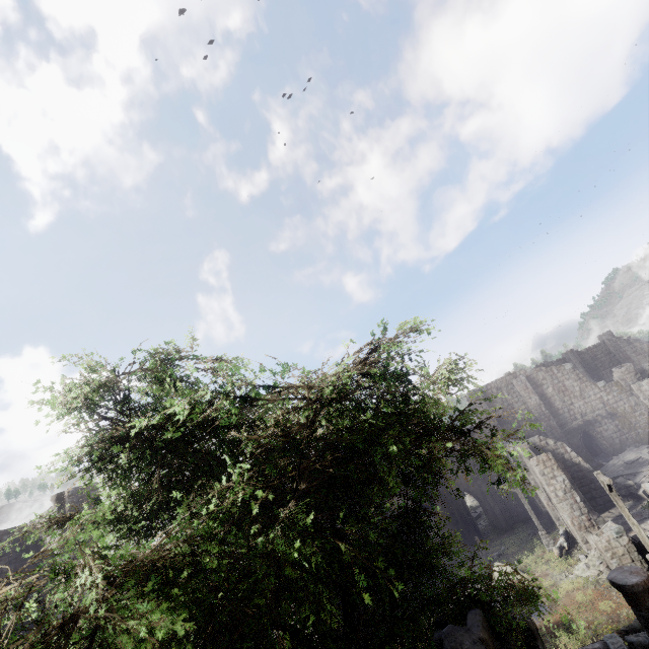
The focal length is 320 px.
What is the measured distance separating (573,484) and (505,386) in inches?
674

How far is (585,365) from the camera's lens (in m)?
42.5

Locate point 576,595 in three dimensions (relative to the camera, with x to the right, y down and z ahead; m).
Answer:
(12.32, 13.26, 15.87)

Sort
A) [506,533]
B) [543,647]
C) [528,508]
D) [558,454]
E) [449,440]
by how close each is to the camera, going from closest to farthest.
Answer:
1. [449,440]
2. [543,647]
3. [528,508]
4. [558,454]
5. [506,533]

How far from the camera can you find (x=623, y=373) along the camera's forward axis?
33.4 metres

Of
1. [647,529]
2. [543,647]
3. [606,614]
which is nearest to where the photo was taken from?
[543,647]

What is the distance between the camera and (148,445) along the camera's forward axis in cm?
548

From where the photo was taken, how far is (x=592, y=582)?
1656cm

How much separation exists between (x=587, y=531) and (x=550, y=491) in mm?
2581

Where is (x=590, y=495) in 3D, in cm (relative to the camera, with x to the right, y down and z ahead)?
(1996, 1281, 2433)

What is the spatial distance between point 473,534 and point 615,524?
68.4 ft

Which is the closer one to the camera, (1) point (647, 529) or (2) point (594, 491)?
(1) point (647, 529)

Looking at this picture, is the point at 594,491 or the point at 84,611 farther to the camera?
the point at 594,491

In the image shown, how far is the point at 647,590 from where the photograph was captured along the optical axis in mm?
5422

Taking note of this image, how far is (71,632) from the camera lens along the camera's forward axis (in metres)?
2.74

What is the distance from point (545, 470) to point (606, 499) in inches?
304

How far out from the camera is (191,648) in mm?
4660

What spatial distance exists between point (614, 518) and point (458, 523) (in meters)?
15.0

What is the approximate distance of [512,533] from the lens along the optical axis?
30.7 m

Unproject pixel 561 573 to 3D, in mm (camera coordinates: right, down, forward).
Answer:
(13761, 14469, 18859)

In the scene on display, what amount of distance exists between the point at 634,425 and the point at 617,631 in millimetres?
26962

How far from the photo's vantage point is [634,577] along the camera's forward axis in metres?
5.58
